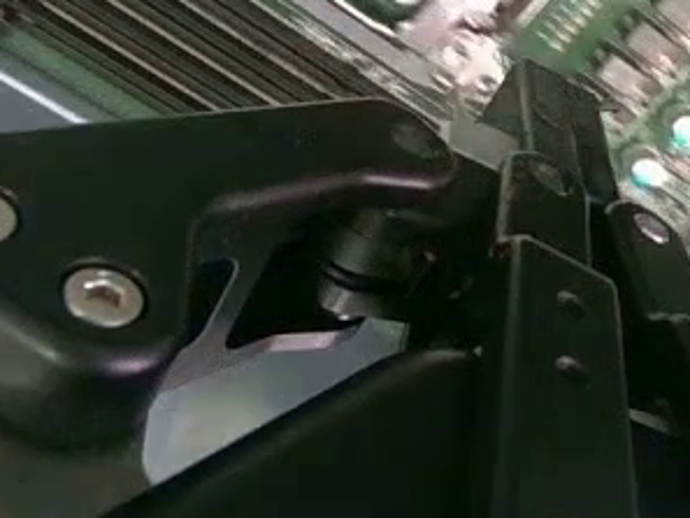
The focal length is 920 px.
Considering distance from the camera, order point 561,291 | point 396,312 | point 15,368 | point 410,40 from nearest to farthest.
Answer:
1. point 15,368
2. point 561,291
3. point 396,312
4. point 410,40

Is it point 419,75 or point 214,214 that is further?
point 419,75

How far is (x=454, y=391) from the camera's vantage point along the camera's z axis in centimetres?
8.5

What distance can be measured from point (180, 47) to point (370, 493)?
0.578ft

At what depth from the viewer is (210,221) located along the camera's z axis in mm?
87

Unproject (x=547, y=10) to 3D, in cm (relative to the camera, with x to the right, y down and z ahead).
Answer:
(4.8, -5.9, 21.1)

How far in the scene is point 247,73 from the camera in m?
0.229

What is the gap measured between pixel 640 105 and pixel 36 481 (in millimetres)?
187

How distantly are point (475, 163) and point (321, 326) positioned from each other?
0.102ft

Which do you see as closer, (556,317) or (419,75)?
(556,317)

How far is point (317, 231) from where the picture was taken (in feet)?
0.358

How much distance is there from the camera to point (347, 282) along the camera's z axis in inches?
4.37

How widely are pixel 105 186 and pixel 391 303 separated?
1.66 inches

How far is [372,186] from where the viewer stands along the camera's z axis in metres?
0.103

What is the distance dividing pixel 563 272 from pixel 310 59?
0.469 ft

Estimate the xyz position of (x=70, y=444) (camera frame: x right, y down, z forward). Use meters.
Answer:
(-0.020, 0.014, 0.075)

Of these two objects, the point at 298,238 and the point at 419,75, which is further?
the point at 419,75

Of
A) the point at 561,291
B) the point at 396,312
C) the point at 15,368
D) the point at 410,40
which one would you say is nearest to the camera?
the point at 15,368

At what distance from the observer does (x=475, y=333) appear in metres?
0.093

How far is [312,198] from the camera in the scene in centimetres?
9.8

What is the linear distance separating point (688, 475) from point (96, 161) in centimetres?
6.2

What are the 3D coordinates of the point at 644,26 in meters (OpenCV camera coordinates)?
(0.070, -0.054, 0.204)

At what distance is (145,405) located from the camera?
0.250ft
